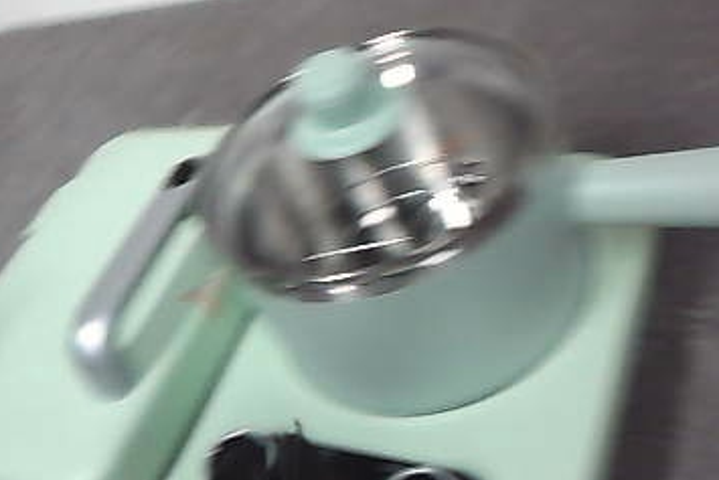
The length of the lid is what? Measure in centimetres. 14.9 cm
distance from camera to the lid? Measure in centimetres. 36.8 cm
